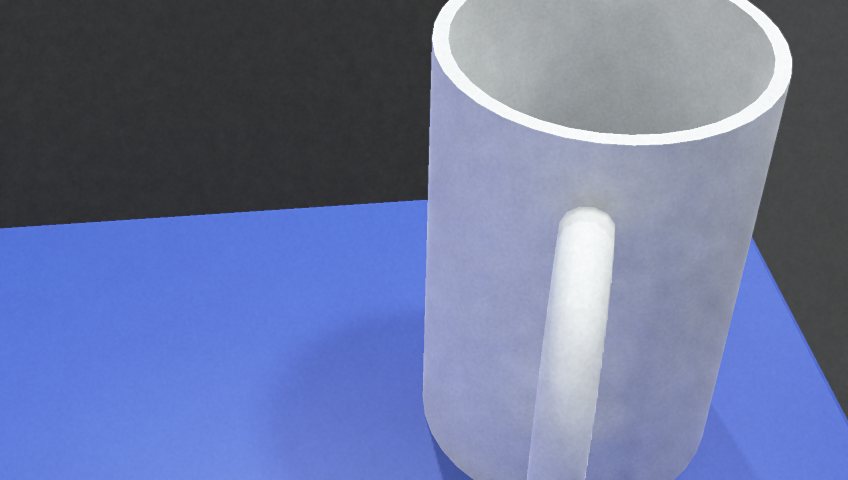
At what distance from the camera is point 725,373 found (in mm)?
301

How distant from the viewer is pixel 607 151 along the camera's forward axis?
0.207 metres

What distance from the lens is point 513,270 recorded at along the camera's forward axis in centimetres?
23.0

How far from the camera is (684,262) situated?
0.742 feet

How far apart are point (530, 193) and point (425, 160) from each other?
375 mm

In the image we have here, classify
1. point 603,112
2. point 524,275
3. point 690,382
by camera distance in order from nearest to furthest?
point 524,275
point 690,382
point 603,112

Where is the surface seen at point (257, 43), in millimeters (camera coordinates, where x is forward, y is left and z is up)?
(538, 72, 85)

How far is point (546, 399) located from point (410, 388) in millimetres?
98

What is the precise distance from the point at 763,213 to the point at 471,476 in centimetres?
131.8

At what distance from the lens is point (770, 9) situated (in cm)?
191.5

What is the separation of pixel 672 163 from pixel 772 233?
1.341 m

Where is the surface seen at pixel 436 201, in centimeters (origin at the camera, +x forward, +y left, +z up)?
(24.4, -0.2, 0.8)

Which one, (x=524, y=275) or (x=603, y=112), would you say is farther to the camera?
(x=603, y=112)

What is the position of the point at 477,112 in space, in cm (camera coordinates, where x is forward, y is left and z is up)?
(21.6, -0.9, 2.2)

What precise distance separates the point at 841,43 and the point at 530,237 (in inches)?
68.90

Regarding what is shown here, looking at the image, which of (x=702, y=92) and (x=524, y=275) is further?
(x=702, y=92)

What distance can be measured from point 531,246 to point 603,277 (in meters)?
0.025

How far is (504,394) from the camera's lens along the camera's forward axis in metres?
0.252

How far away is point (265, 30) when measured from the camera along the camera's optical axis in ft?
1.753

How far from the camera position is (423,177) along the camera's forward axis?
0.597 meters

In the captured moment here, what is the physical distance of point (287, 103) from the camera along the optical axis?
56.0 cm

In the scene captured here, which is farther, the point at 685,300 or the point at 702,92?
the point at 702,92

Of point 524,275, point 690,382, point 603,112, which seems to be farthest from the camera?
point 603,112
